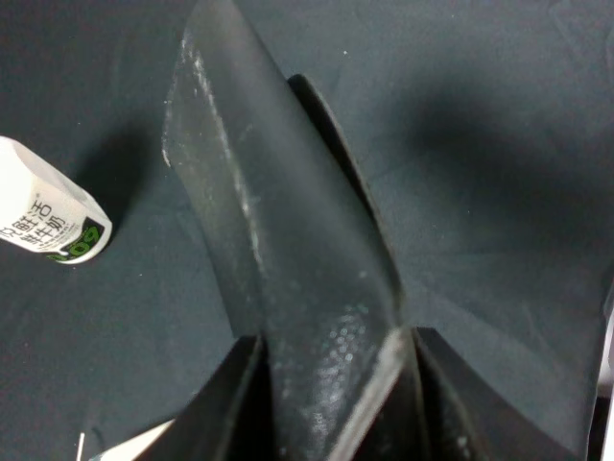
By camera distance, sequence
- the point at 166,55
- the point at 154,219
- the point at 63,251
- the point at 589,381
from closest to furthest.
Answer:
the point at 589,381 → the point at 63,251 → the point at 154,219 → the point at 166,55

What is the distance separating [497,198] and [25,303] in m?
0.35

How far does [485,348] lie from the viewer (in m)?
0.37

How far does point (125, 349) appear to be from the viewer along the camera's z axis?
415 millimetres

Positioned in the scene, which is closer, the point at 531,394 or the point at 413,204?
the point at 531,394

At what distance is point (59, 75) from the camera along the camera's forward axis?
1.621 feet

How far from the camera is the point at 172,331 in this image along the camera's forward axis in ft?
1.36

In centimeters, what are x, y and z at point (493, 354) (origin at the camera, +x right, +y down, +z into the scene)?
(11.8, 8.0, 37.1)

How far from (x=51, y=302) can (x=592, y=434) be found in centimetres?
37.3

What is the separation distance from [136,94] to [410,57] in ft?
0.72

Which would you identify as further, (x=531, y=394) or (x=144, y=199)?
(x=144, y=199)

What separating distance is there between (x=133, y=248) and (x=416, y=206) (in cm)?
21.0

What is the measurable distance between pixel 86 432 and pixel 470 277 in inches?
10.99

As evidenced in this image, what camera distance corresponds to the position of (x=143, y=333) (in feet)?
1.36

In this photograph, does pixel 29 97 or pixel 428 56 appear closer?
pixel 428 56

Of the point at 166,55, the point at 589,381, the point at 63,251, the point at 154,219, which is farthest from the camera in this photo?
the point at 166,55

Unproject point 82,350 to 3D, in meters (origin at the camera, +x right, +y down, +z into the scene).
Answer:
(-0.159, 0.087, 0.419)

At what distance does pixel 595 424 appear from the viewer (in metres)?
0.35

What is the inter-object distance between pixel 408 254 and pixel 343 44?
177mm

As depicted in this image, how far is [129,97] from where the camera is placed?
476 millimetres

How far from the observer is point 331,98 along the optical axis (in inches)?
17.58

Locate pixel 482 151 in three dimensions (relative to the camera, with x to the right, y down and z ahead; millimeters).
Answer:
(123, -54, 412)

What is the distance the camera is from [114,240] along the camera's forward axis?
44.1 cm
